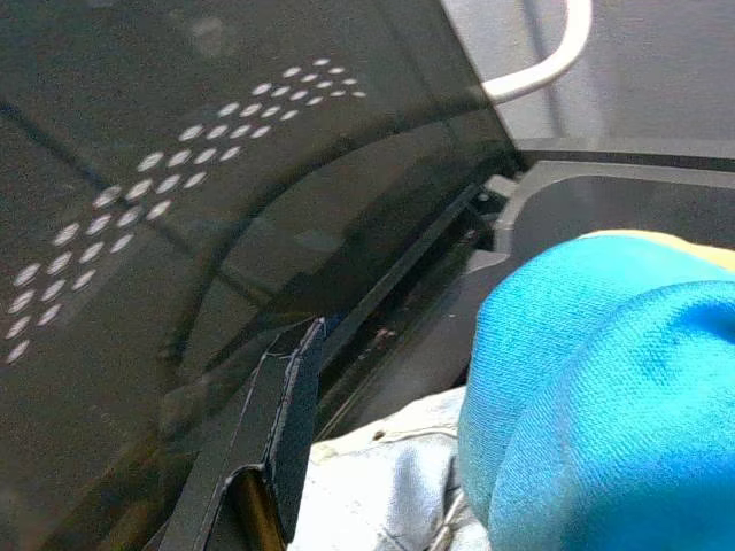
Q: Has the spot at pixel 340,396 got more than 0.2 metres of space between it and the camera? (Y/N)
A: Y
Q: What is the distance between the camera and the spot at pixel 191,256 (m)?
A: About 0.223 metres
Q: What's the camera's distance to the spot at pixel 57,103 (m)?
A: About 0.174 metres
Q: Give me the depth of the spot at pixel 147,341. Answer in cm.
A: About 22.0 centimetres
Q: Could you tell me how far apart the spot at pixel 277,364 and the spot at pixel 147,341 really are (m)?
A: About 0.161 metres
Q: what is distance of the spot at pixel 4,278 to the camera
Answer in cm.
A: About 17.9 centimetres
